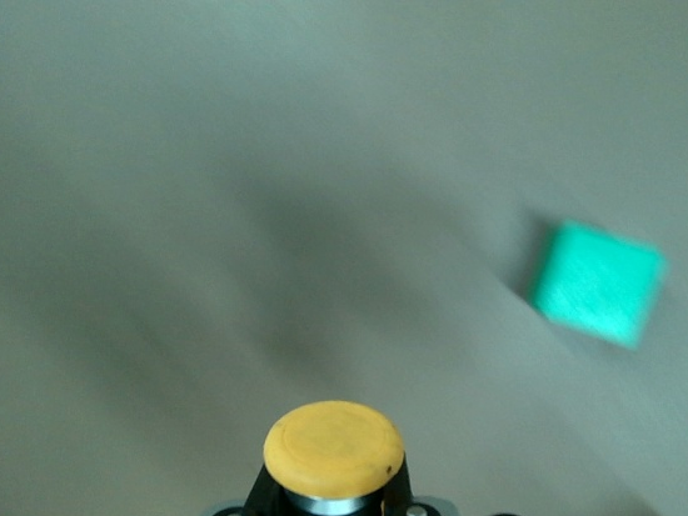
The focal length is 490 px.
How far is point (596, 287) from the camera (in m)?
0.24
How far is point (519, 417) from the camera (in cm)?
30.9
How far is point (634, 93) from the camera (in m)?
0.27
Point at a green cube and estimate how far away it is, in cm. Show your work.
Position in the image: (599, 280)
Endpoints: (582, 330), (614, 237)
Span in the image = √((614 - 582)² + (330 - 237)²) = 98 px
True span ≈ 4.9 cm
Depth = focal length · true span / span in the image = 490 · 4.9 / 98 = 24.5 cm
